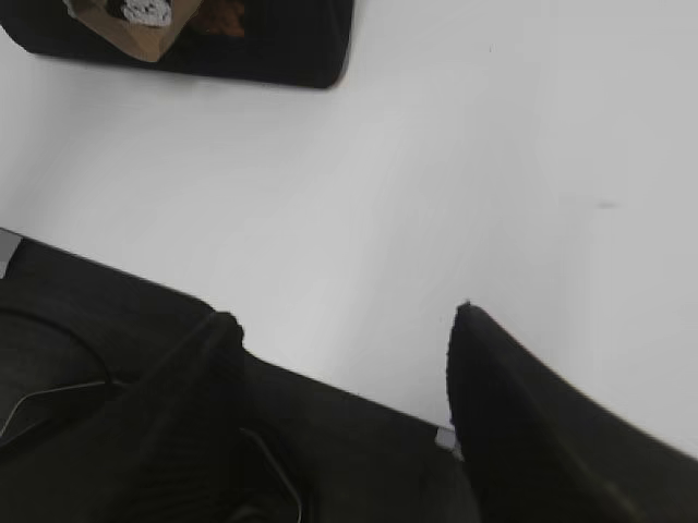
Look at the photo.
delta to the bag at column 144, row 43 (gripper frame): left: 5.2 inches, then up: 1.7 inches, then forward: 11.8 inches
